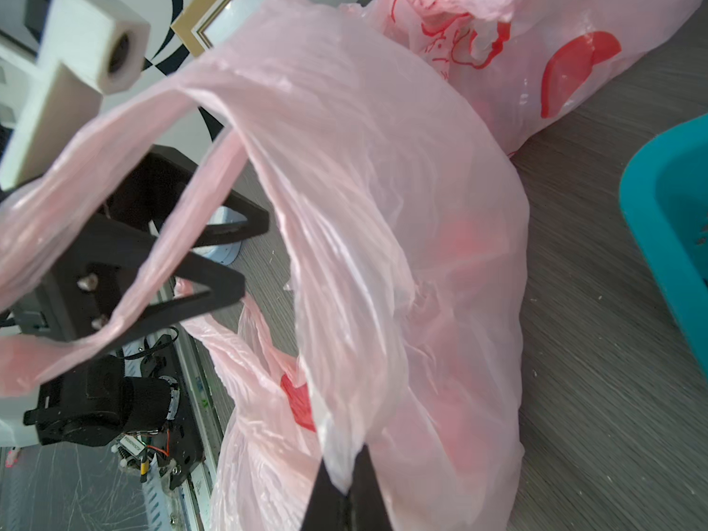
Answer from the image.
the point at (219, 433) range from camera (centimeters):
39
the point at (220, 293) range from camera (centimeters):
16
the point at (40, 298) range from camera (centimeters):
13
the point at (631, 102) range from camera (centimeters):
26
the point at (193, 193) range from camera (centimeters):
12
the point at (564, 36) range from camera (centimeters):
21
